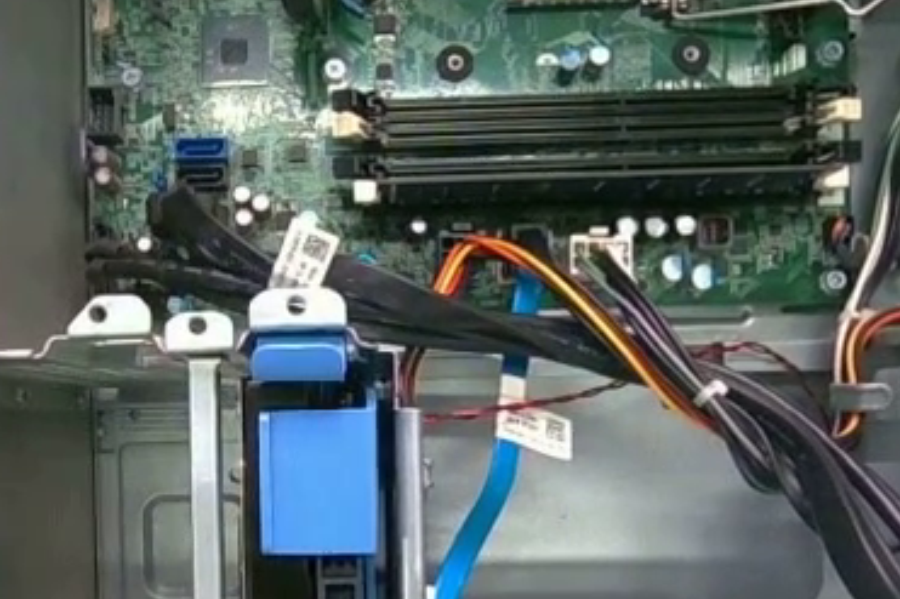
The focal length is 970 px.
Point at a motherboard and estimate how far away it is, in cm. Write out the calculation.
Location: (423, 47)
Endpoints: (90, 77), (850, 77)
Span in the image = 850 - 90 = 760 px
Physical span ≈ 24.5 cm
Distance = focal length × physical span / span in the image = 970 × 24.5 / 760 = 31.3 cm
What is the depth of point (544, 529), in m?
0.331
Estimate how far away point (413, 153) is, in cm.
30.7
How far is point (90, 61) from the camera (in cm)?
31.5
